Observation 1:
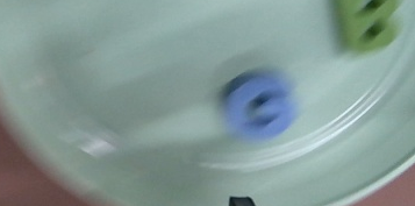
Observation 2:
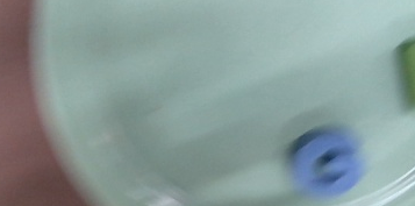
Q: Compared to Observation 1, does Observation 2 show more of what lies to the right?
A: No.
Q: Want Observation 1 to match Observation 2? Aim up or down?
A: Up.
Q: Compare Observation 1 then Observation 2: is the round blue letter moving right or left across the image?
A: Right.
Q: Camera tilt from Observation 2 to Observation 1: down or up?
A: Down.
